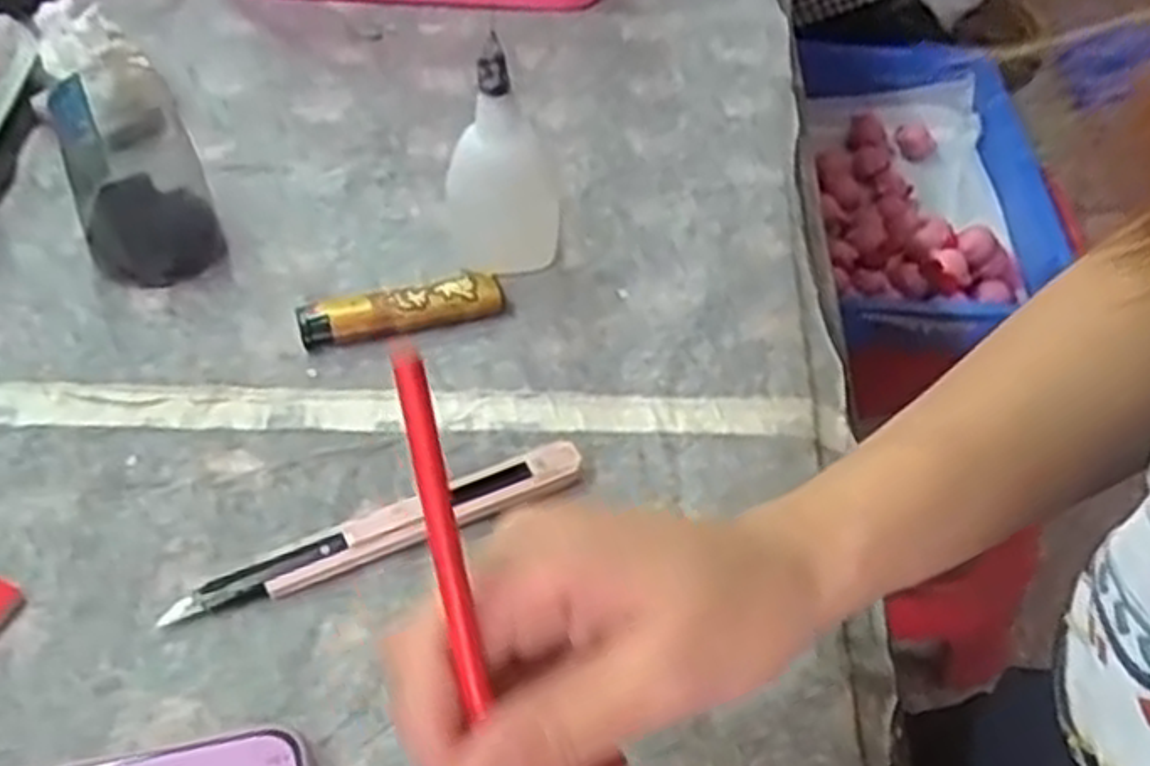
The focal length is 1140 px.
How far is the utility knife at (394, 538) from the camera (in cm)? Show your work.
Opposite edges: (156, 621), (581, 456)
Real size across the view ~ 15.4 cm
Apparent size = sqrt((581 - 156)**2 + (621 - 456)**2) = 456 px
Depth = focal length * real size / apparent size = 1140 * 15.4 / 456 = 38.5 cm
